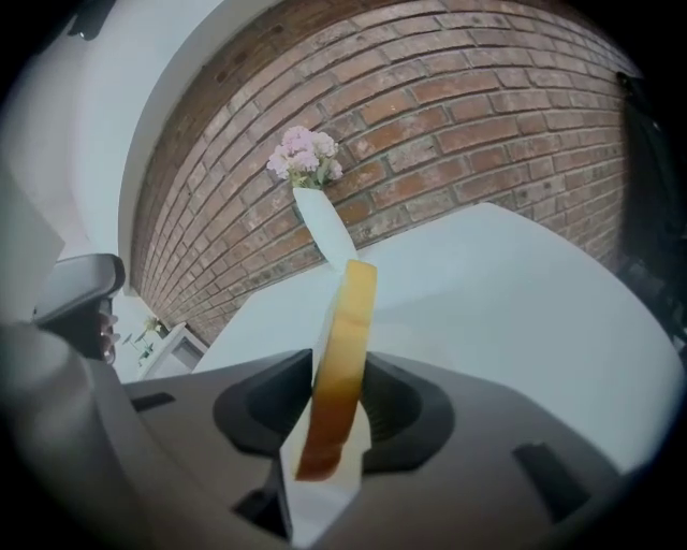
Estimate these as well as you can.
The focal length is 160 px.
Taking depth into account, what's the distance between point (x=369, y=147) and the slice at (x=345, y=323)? approx. 0.354 m
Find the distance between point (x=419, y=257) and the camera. approx. 0.277 m
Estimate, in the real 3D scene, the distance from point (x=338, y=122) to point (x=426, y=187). approx. 0.233 m
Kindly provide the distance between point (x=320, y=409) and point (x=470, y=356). approx. 0.144 m
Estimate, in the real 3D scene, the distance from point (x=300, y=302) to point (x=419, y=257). approx. 0.267 m
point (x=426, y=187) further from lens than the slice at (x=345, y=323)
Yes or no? yes
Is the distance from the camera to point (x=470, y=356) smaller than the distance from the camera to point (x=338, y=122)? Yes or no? yes
